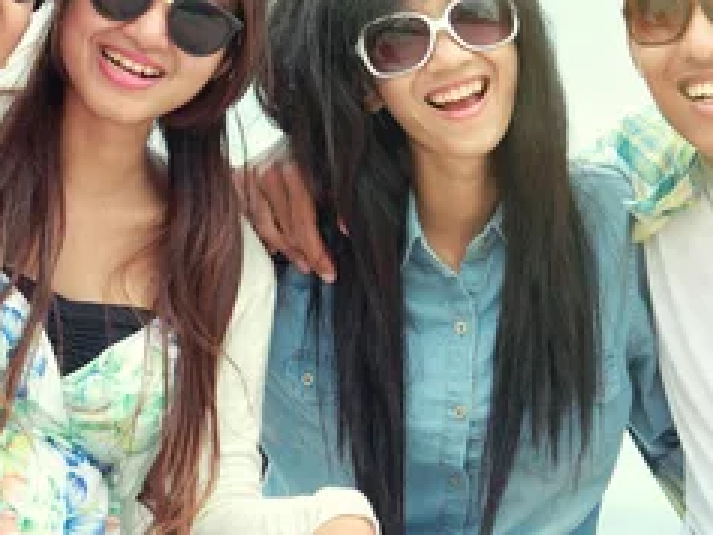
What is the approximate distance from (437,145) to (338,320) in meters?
0.50

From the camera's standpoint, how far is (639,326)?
4633 millimetres

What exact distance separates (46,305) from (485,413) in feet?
3.49

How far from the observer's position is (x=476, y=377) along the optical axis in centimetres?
462

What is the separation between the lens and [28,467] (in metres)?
4.23

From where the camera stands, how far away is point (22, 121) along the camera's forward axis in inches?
181

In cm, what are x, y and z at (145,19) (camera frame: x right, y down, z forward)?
(-47, -56, 439)

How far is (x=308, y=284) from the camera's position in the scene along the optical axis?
4753 mm

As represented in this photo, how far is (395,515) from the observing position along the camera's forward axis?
468 centimetres

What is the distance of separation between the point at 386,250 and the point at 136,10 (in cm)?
82

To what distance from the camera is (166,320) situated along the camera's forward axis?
4.40m

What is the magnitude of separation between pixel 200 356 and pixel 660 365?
1.11m

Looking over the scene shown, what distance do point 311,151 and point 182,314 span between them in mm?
579

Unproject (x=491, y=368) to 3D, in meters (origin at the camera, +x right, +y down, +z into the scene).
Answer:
(0.32, 0.24, 4.61)

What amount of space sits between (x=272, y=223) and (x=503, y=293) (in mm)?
594

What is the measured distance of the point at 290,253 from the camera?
4.68 meters

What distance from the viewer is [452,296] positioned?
4.64 metres

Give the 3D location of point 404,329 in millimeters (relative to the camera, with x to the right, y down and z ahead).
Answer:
(116, 147, 4650)
